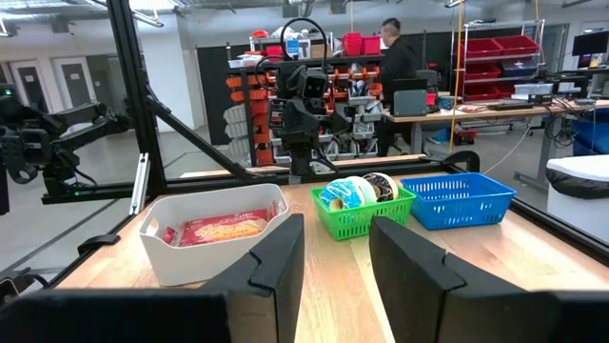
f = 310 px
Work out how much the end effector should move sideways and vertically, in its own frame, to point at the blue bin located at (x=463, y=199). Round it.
It's 23cm to the right and 15cm down.
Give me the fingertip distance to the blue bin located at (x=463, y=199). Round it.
43cm in a straight line.
